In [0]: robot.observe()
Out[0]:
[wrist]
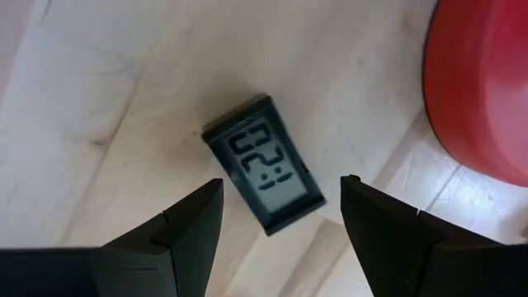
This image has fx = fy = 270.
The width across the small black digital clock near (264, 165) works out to 3 centimetres.
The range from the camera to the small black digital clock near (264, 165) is 13 centimetres.
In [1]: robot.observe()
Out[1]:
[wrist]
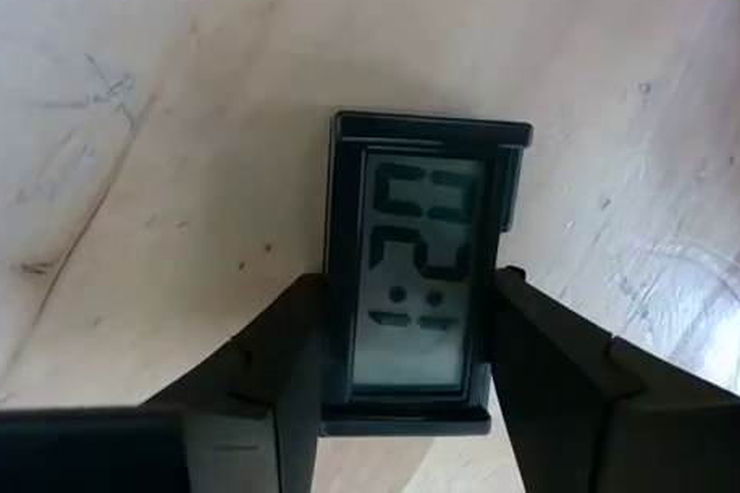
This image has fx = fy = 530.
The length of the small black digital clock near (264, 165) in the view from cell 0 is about 6 centimetres.
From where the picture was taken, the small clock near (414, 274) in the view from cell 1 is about 10 centimetres away.
